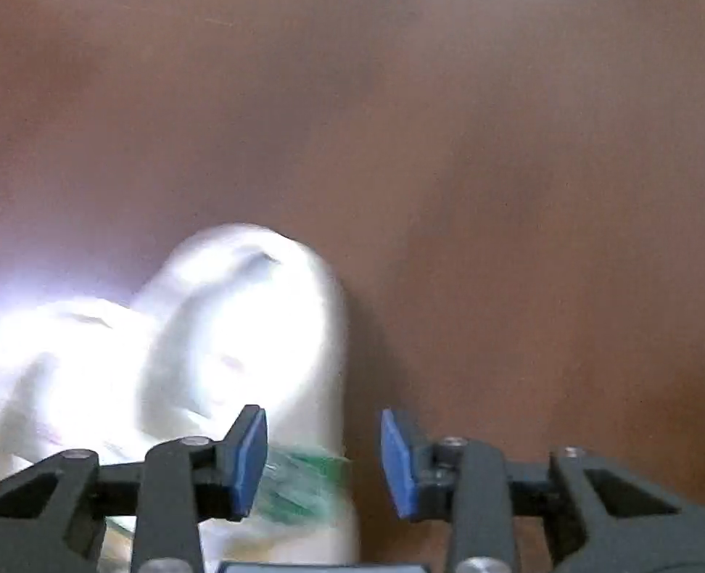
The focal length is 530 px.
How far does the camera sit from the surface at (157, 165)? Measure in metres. 0.343
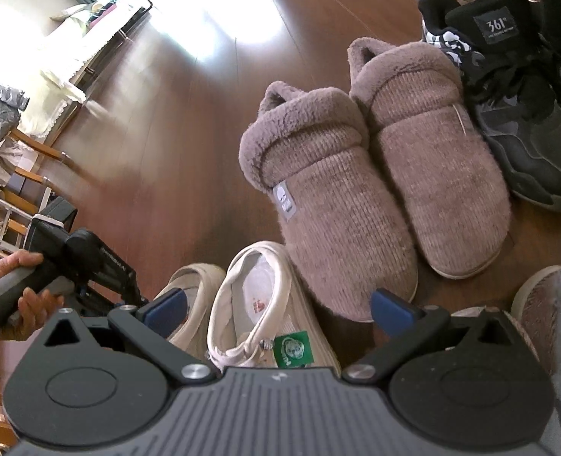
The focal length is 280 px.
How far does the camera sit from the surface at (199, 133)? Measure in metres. 0.515
